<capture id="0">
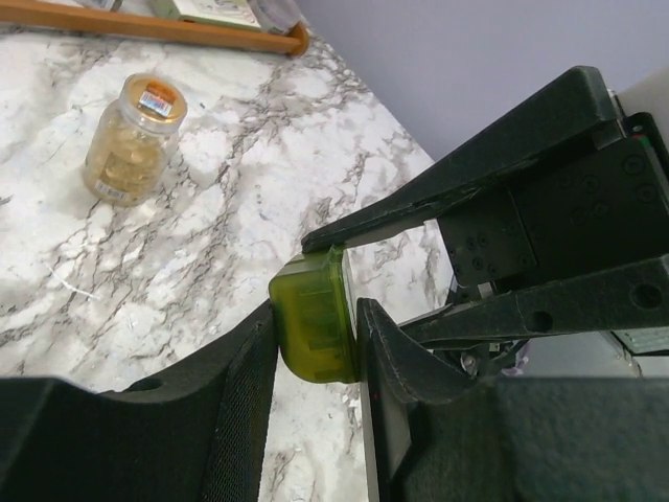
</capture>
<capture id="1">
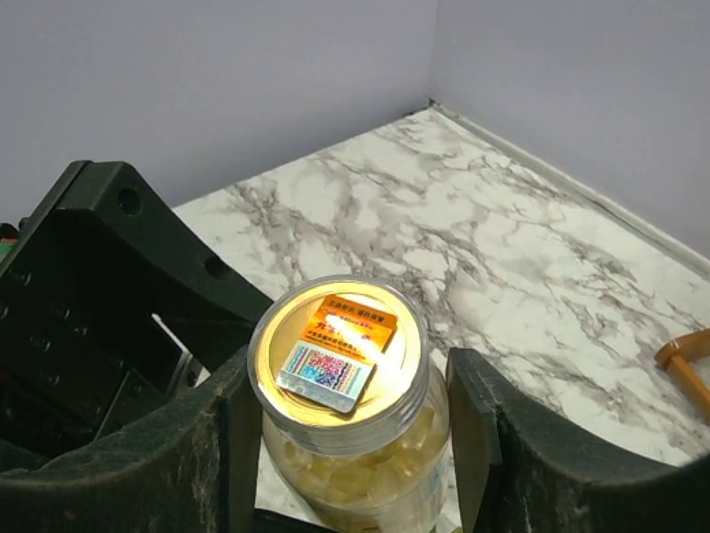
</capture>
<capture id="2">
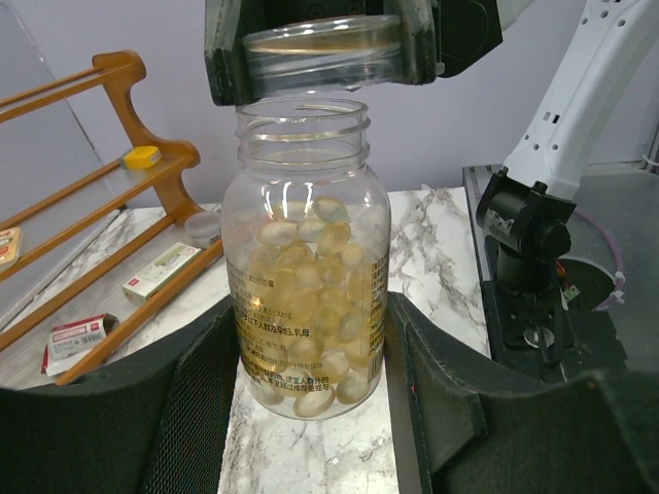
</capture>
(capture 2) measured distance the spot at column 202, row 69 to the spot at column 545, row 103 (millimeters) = 562
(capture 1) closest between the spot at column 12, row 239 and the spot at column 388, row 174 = spot at column 12, row 239
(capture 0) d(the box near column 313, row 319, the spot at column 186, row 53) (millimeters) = 424
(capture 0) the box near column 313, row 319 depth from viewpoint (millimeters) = 128
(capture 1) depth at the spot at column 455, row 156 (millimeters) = 784
